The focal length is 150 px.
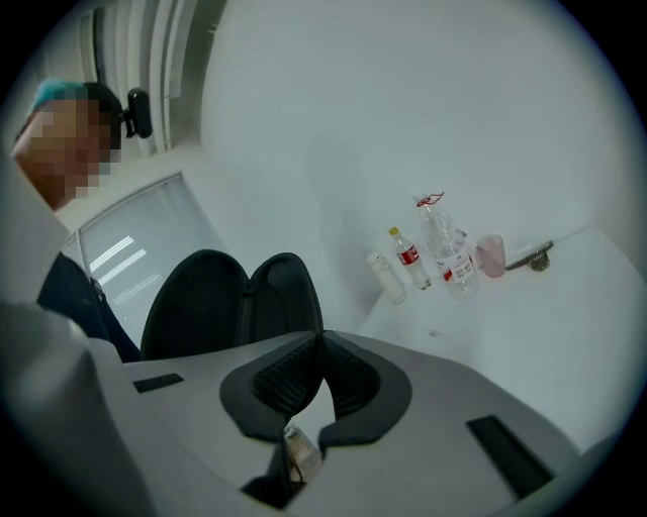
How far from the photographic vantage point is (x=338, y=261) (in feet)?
2.35

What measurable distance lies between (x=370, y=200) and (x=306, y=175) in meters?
0.29

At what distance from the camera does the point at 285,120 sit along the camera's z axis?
49.5 centimetres

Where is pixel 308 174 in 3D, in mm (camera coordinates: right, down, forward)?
(-53, -334, 578)

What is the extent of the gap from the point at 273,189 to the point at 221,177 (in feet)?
2.39

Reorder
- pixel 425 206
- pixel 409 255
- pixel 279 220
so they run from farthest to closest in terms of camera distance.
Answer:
pixel 279 220
pixel 409 255
pixel 425 206

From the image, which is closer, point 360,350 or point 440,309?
point 360,350

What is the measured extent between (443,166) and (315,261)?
67.9cm

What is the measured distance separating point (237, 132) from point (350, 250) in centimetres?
95.5

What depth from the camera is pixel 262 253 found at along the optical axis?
117.1cm

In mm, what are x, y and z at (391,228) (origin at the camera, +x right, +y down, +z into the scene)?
(231, -90, 476)

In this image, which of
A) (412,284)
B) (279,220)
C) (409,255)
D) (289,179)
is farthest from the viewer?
(279,220)

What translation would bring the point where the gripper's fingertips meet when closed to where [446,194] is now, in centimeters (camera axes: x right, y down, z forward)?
(33.9, -21.7, 21.9)

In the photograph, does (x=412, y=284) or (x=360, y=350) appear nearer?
(x=360, y=350)

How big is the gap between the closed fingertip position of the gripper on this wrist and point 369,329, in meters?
0.49

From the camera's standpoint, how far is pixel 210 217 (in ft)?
3.61

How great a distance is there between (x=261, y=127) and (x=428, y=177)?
0.75 metres

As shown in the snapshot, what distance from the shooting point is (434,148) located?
287 mm

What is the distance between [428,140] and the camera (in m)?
0.28

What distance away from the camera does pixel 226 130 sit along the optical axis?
738 millimetres

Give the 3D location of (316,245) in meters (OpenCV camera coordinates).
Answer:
(-0.025, -0.050, 0.756)

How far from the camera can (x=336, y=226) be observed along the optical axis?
63.1cm

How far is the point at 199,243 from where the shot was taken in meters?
1.03

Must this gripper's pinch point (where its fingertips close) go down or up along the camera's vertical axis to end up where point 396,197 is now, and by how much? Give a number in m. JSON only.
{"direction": "up", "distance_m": 0.232}

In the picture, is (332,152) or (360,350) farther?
(332,152)

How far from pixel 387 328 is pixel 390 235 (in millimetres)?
316

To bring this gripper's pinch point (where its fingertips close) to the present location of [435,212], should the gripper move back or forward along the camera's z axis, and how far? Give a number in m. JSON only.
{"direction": "forward", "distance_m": 0.195}
